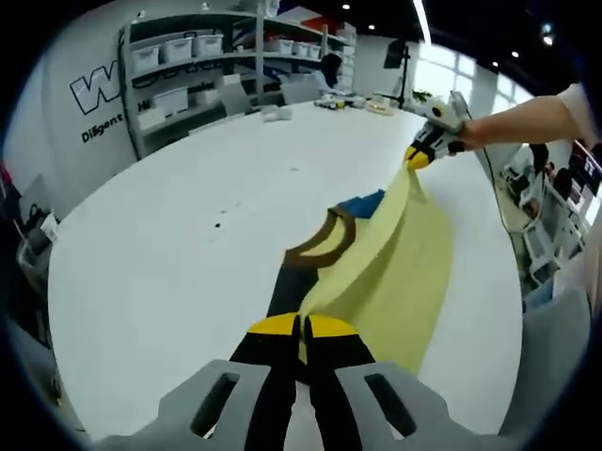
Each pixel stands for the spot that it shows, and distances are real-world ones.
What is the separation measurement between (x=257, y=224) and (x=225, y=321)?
0.165 meters

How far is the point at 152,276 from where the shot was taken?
0.227 m

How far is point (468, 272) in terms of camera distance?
24.8 cm

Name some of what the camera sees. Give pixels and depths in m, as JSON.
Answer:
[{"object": "white table", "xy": [169, 225], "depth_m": 0.303}, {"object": "garment", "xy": [324, 246], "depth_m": 0.279}, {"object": "yellow panel", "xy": [395, 272], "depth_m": 0.240}]

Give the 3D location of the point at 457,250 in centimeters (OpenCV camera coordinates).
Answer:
(28.0, 4.7, 28.4)

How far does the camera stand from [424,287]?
0.225 metres

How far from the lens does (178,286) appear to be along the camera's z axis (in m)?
0.223

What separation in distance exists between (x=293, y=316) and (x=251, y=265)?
0.551 feet

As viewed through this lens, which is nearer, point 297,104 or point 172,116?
point 297,104

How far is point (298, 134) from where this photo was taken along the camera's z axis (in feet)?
2.116

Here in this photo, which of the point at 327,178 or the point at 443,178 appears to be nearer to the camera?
the point at 327,178

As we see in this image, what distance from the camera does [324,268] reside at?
25.4 centimetres

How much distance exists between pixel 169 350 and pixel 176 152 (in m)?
0.638

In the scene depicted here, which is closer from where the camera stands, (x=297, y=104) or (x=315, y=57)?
(x=297, y=104)

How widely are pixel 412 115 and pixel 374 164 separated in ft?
4.531

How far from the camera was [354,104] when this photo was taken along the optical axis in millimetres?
1135

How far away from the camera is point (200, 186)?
1.302ft

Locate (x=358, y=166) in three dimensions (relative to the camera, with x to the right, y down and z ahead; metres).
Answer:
(0.137, -0.147, 0.479)
